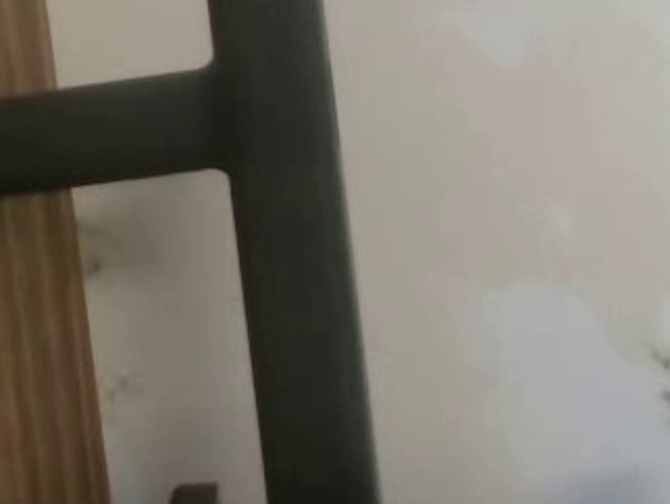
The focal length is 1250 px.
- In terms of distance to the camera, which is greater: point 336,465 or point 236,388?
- point 236,388
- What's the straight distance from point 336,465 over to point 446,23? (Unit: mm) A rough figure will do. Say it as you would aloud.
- one hundred ten millimetres
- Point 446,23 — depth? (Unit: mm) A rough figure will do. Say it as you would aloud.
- two hundred forty-four millimetres
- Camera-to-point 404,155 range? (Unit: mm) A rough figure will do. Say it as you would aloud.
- two hundred forty-five millimetres
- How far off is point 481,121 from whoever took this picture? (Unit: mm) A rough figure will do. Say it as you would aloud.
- two hundred forty-four millimetres
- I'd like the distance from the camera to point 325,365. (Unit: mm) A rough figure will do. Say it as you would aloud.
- one hundred sixty-four millimetres
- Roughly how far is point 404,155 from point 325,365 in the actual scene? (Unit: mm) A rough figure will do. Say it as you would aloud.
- eighty-eight millimetres
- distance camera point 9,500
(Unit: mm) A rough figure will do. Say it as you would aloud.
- one hundred eighty-four millimetres
